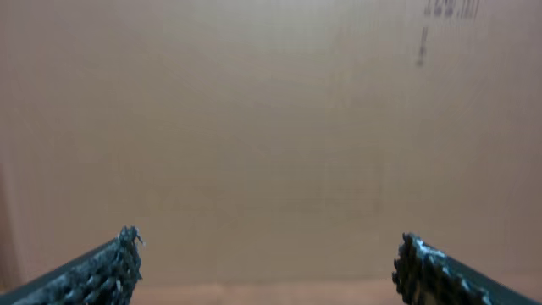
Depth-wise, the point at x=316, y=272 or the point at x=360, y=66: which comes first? the point at x=360, y=66
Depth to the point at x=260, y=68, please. around 566 mm
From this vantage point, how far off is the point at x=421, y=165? around 643 mm
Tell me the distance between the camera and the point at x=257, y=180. around 616 mm
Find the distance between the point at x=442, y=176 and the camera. around 653 mm
